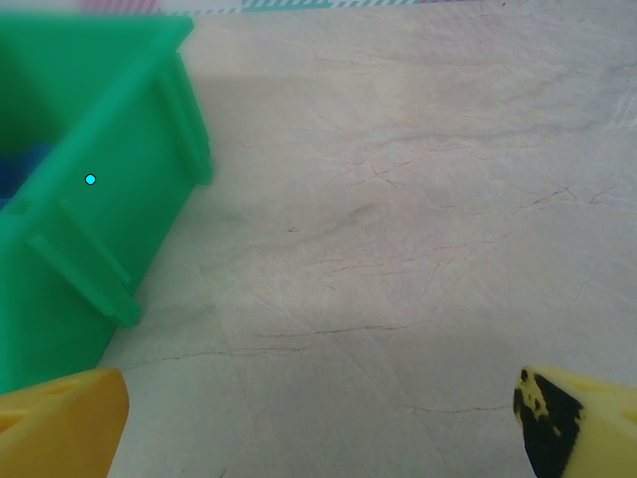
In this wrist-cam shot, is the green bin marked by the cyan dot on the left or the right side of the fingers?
Left
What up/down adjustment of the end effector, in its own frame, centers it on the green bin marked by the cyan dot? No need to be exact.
3 cm up
